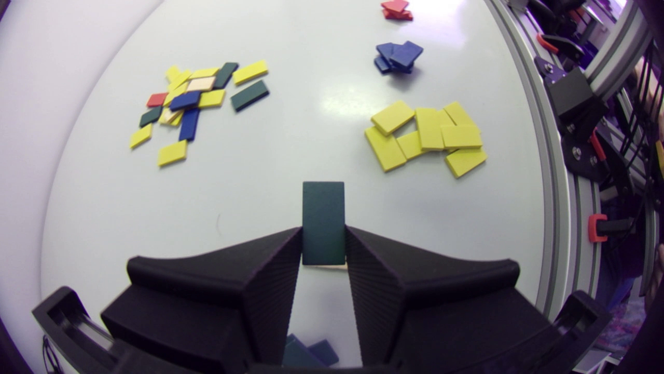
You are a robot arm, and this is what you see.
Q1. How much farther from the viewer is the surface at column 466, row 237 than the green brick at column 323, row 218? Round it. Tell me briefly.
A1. The surface at column 466, row 237 is 2 centimeters farther back.

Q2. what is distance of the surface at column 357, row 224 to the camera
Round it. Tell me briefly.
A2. I'd say 18 centimeters.

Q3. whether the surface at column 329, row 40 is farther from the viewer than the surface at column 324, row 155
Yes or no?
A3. yes

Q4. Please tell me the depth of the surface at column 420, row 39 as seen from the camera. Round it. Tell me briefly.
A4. Roughly 25 centimeters from the viewpoint.

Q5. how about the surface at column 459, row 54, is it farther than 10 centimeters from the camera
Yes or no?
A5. yes

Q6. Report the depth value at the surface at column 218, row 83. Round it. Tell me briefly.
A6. Depth: 25 centimeters.

